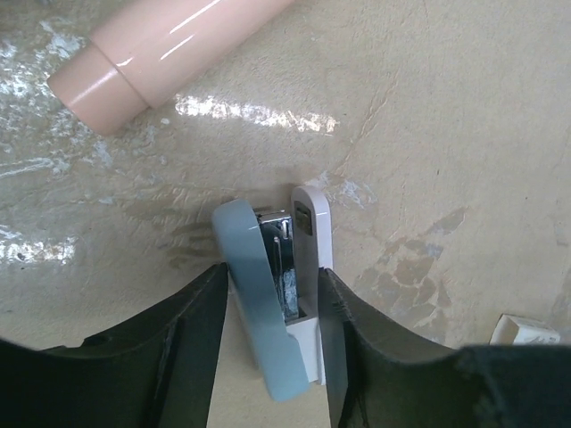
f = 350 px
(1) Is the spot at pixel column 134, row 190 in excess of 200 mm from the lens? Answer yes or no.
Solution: no
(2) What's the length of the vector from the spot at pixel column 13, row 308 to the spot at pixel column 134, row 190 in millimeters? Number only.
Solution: 68
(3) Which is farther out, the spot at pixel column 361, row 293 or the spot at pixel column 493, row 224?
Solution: spot at pixel column 493, row 224
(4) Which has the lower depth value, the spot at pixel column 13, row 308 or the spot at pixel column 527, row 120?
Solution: spot at pixel column 13, row 308
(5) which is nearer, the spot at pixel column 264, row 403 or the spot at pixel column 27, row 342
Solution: spot at pixel column 27, row 342
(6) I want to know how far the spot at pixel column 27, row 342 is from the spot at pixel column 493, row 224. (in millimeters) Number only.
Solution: 275
